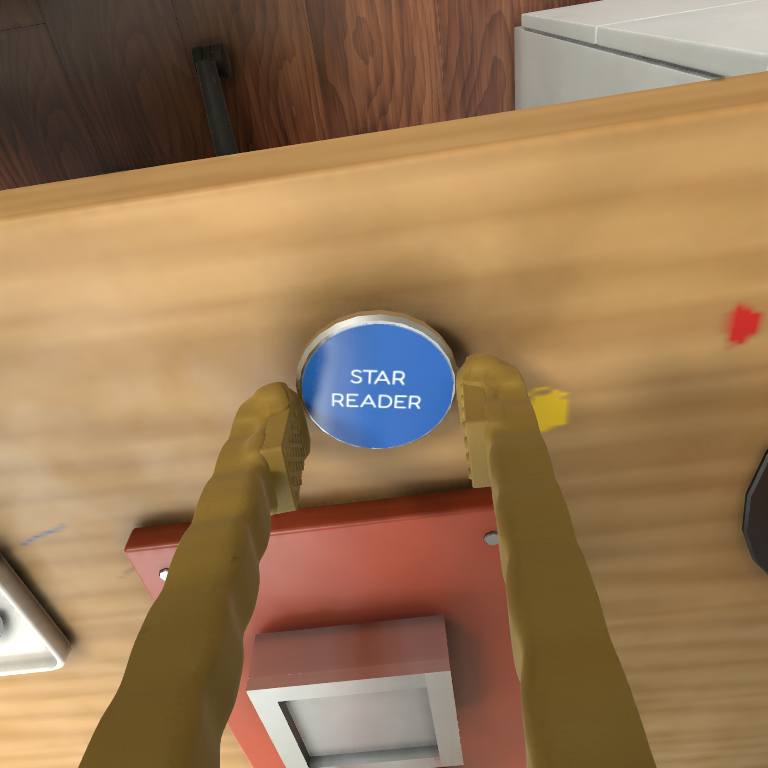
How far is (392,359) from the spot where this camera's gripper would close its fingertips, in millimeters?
18

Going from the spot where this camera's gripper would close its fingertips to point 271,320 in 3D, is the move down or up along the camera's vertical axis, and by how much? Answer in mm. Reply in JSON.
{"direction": "up", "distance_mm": 27}

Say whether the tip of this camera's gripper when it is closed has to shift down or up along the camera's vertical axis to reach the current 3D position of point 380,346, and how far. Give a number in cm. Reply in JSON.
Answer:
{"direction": "up", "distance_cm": 1.8}

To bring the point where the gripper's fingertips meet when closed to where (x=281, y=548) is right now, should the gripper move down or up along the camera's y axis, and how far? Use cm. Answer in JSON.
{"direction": "down", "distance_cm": 5.3}

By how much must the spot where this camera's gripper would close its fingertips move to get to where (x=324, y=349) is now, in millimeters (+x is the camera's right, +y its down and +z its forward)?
(-16, -18, -12)

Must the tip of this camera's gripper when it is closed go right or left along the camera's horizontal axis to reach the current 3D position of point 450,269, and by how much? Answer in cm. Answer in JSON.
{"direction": "right", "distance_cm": 2.0}

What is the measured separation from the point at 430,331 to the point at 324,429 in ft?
0.149

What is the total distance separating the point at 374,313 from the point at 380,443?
44mm

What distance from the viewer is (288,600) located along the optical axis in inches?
9.20

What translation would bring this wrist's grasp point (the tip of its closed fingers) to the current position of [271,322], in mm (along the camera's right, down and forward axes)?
(-33, -27, 3)

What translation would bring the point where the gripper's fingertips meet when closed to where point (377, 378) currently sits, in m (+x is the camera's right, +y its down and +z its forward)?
(-0.001, -0.010, -0.006)

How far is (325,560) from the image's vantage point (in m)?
0.220

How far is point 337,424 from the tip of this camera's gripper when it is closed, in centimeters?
1.4

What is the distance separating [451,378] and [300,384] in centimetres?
4.4

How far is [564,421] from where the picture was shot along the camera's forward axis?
200mm

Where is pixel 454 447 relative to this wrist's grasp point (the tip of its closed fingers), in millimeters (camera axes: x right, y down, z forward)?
(26, 15, 33)

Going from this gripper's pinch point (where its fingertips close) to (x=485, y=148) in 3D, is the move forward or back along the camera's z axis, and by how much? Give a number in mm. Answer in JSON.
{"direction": "back", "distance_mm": 24}

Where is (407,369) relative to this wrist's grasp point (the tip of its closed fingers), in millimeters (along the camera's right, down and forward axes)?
(7, -12, -8)

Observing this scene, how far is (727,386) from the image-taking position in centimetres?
19.4

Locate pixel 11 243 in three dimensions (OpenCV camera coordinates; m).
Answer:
(-0.103, -0.039, 0.161)
